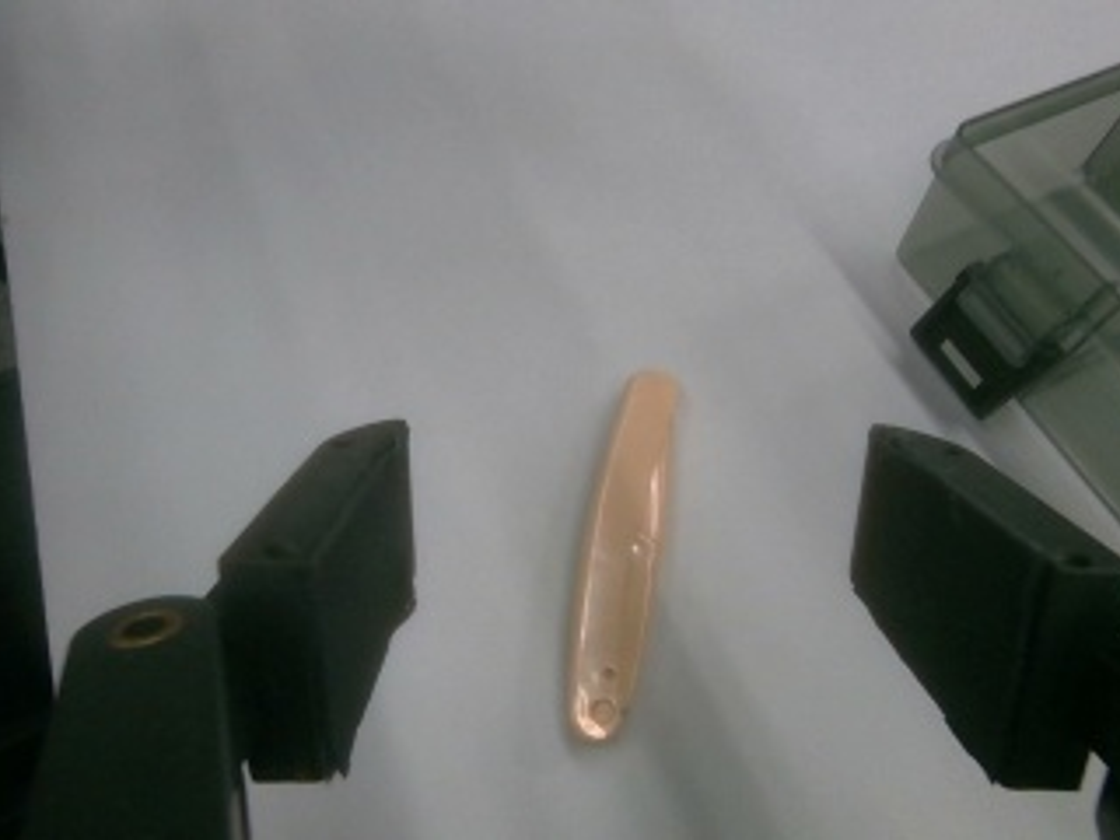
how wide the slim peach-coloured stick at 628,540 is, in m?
roughly 0.017 m
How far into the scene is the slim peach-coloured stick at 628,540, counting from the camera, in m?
That's 0.163 m.
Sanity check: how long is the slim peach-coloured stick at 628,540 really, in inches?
Around 3.2 in, longest side.
